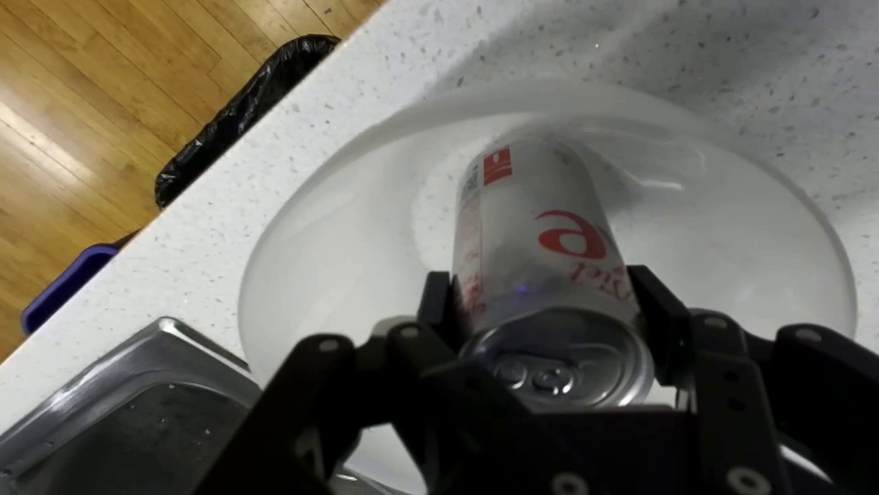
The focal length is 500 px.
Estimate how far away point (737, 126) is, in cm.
20.4
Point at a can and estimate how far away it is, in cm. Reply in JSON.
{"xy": [544, 298], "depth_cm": 12.6}
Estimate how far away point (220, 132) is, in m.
0.659
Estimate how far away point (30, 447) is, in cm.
43.3
